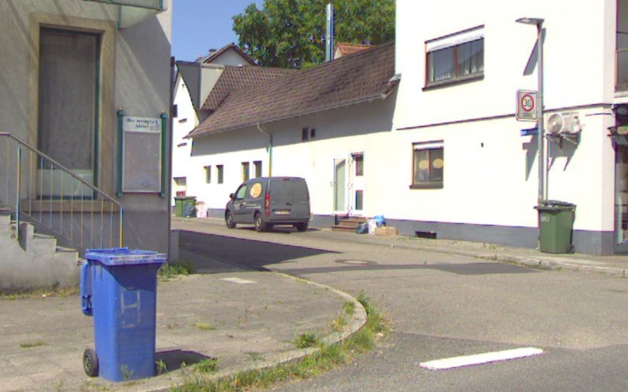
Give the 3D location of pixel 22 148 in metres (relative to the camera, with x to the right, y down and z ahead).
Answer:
(-4.00, -0.62, 10.06)

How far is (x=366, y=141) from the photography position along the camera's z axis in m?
25.2

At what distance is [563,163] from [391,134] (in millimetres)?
6594

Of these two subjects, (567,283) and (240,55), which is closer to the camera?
(567,283)

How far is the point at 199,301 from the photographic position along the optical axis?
28.4 feet

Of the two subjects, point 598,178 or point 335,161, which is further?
point 335,161

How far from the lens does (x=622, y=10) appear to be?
20516 millimetres

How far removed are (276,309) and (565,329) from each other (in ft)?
9.69

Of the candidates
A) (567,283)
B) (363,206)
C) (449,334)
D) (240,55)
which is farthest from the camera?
(240,55)

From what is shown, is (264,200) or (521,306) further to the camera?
(264,200)

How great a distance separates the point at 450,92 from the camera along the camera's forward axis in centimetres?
2178

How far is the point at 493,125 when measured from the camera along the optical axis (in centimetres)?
2045

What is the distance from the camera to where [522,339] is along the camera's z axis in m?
8.02

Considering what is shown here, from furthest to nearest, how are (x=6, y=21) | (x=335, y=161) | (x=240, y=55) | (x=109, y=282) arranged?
(x=240, y=55)
(x=335, y=161)
(x=6, y=21)
(x=109, y=282)

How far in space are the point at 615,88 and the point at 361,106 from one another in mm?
9169

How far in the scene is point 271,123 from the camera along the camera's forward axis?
31697 mm

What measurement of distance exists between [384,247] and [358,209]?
835 cm

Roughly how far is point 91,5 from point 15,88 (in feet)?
5.52

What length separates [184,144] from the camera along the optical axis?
41.5m

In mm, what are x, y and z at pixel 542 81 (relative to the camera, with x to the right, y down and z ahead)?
(5116, -2552, 19009)

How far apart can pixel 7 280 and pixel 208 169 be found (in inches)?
1164

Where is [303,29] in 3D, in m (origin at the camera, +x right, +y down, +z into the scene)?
(-0.89, -11.45, 55.75)

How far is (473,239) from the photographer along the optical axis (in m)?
20.3
